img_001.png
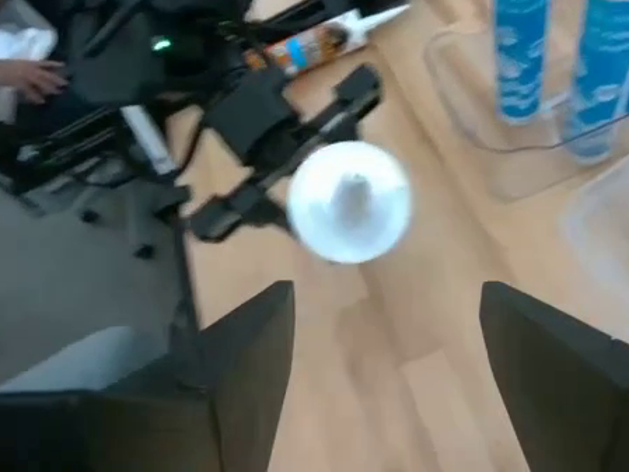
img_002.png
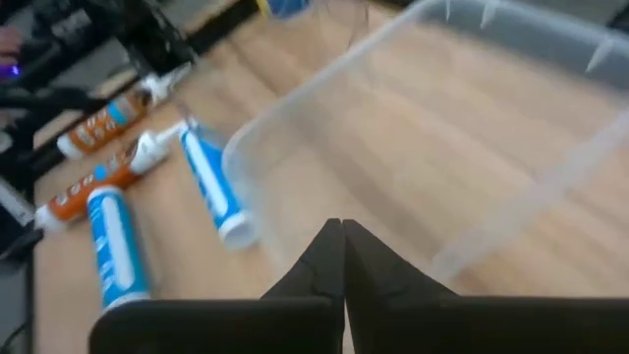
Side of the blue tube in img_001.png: right.
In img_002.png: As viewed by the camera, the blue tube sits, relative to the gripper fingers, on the left.
